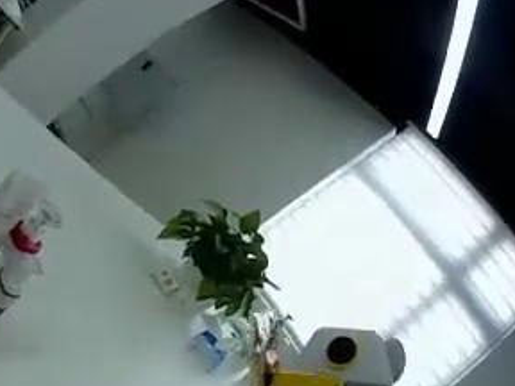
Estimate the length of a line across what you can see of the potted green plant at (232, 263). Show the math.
Actual span ~ 33.7 cm
Opposite edges: (203, 212), (253, 301)
Span in the image = sqrt((253 - 203)**2 + (301 - 212)**2) = 102 px
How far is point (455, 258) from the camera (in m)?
2.40
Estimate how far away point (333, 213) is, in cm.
266.1
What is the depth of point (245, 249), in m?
1.14
